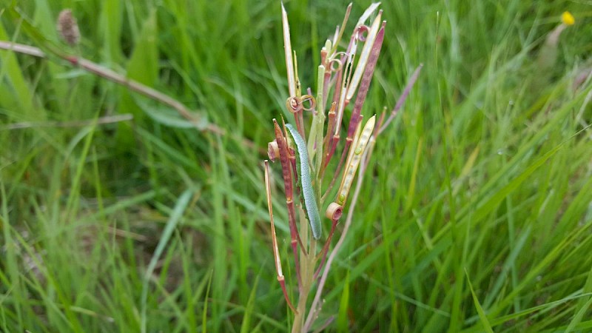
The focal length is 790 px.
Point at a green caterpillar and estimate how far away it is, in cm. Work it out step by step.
Position in the image: (306, 183)
Endpoints: (288, 123), (318, 237)
Size in the image = sqrt((318 - 288)^2 + (237 - 123)^2) = 118 px
True size ≈ 2.9 cm
Distance = focal length * true size / size in the image = 790 * 2.9 / 118 = 19.4 cm
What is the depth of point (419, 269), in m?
0.267
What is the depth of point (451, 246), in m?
0.270
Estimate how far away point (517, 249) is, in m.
0.270
